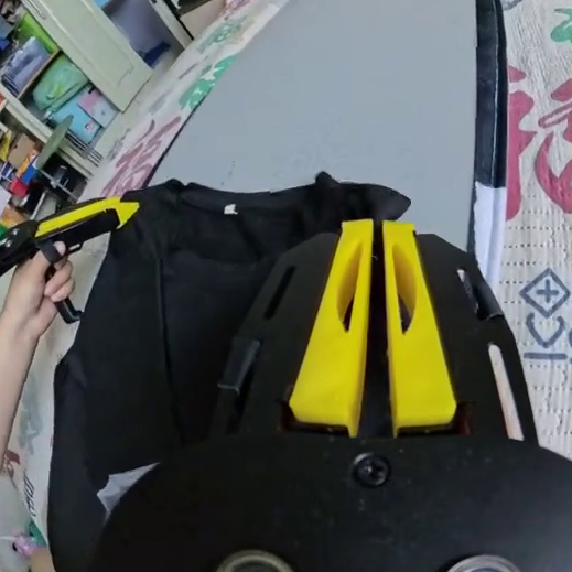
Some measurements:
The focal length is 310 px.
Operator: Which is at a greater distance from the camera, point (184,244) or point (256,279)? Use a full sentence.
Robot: Comparing how far point (184,244) and point (256,279) are from the camera, the farther is point (184,244).
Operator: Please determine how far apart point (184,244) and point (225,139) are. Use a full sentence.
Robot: The vector from point (184,244) to point (225,139) has a length of 0.220 metres.
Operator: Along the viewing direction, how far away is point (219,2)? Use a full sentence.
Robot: The distance from the camera to point (219,2) is 1.428 metres.
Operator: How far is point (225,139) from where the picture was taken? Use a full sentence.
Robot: Point (225,139) appears at a camera distance of 0.539 metres.
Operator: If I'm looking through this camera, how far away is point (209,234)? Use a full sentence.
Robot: The photo places point (209,234) at a depth of 0.443 metres.
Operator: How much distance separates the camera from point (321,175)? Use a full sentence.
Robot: The camera sees point (321,175) at a depth of 0.346 metres.
